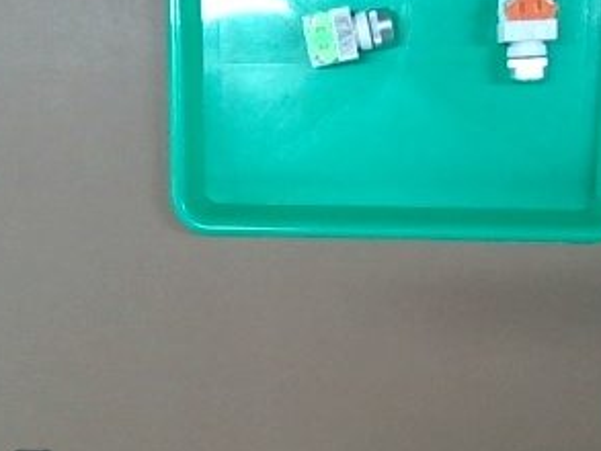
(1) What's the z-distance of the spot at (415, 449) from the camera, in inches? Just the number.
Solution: 25.1
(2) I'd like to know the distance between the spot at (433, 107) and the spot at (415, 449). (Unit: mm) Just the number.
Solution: 273
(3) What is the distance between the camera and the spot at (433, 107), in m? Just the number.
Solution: 0.586
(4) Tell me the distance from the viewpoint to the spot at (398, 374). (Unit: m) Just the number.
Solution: 0.627
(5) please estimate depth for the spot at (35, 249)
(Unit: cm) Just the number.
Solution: 62.9
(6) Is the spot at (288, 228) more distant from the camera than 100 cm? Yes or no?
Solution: No.
